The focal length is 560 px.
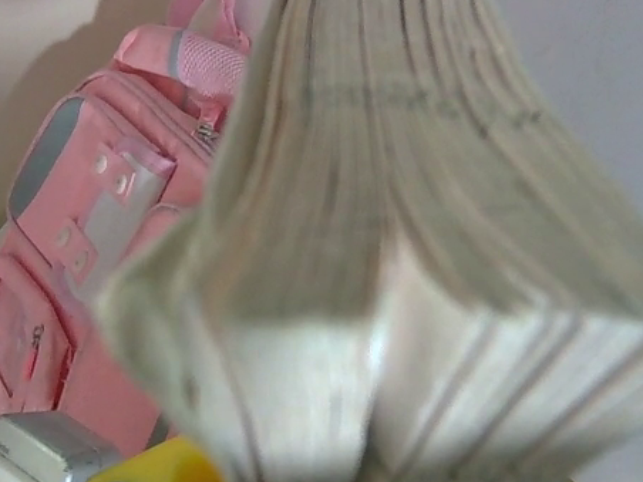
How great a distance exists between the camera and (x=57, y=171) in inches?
16.22

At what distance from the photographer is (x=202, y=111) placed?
347 millimetres

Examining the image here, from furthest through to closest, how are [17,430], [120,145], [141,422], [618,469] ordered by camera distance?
[120,145] > [141,422] > [618,469] > [17,430]

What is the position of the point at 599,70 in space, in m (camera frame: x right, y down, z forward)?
(0.137, -0.084, 0.270)

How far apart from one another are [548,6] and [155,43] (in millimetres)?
259

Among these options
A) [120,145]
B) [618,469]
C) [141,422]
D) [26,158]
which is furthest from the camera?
[26,158]

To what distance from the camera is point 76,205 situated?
382 mm

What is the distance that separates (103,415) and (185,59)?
0.23m

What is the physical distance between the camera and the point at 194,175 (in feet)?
1.02

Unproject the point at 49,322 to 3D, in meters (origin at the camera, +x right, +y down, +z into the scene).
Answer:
(-0.183, 0.054, 0.376)

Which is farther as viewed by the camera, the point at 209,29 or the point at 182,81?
the point at 209,29

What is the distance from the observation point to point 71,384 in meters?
0.34

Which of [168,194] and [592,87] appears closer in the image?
[592,87]

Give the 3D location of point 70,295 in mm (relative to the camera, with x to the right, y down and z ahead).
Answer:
(-162, 35, 360)

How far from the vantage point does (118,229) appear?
34.4cm

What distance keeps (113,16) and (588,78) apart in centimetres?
42.0

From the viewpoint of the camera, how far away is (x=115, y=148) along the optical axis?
1.208ft

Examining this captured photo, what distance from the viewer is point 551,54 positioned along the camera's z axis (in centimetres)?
28.6

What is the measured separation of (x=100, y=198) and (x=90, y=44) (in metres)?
0.23

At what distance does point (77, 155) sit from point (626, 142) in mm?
351

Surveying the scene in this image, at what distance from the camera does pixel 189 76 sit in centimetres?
36.5

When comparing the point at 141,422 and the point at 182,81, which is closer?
the point at 141,422

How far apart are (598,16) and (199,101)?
0.767ft
